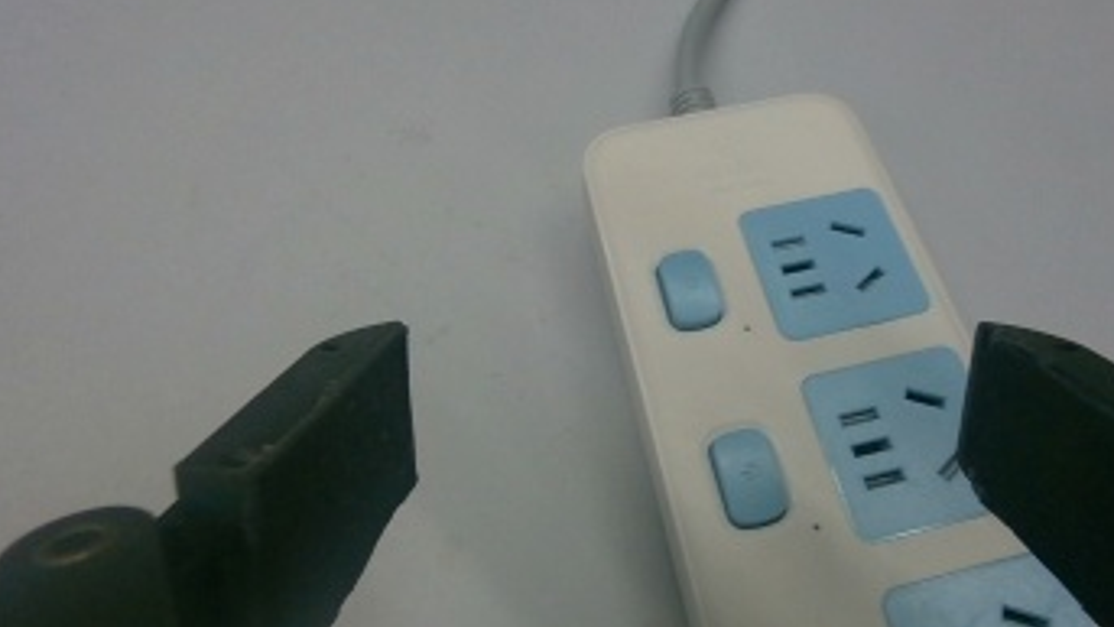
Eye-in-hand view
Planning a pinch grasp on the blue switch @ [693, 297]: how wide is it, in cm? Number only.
1.2
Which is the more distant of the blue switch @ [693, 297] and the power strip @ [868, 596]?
blue switch
